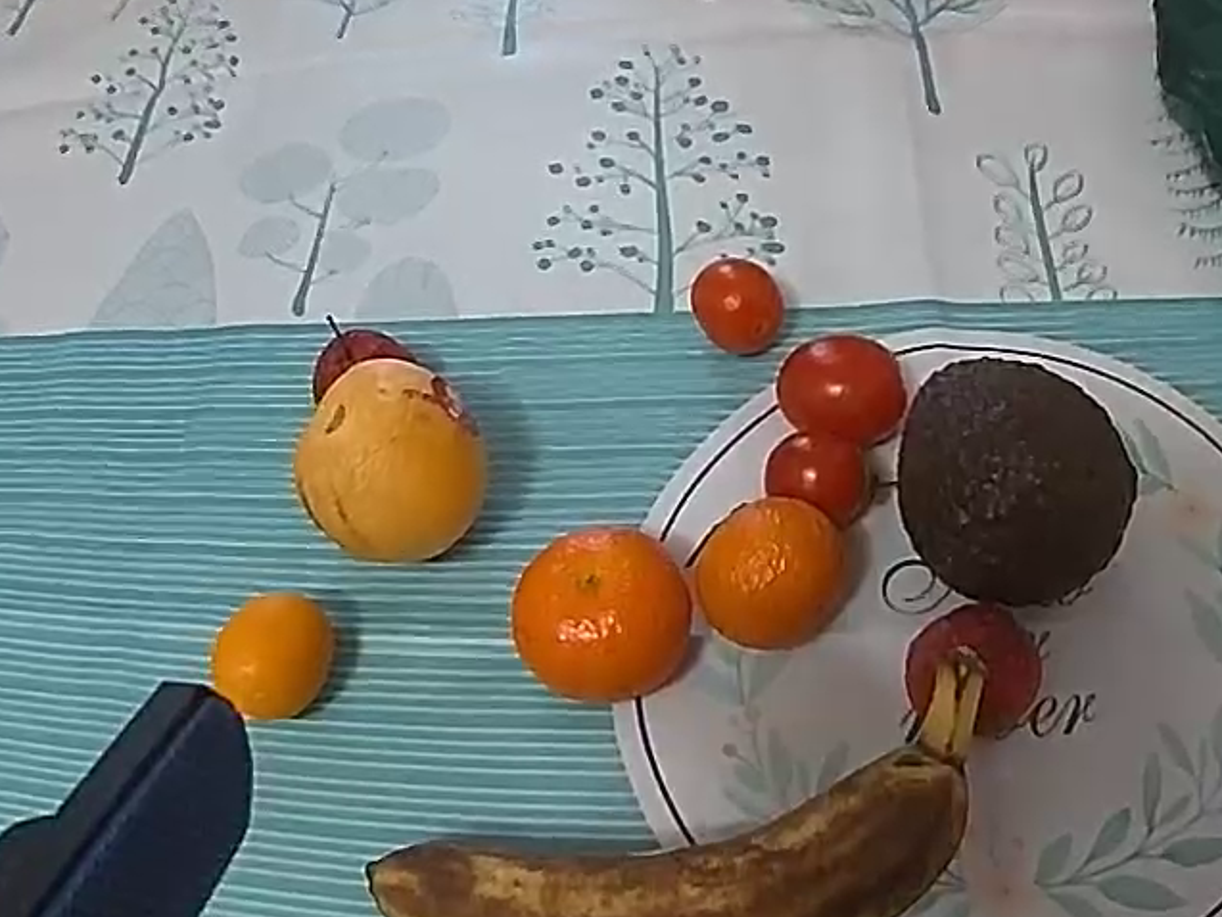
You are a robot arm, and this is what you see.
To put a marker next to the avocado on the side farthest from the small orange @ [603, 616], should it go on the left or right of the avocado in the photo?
right
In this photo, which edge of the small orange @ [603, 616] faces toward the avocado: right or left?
right
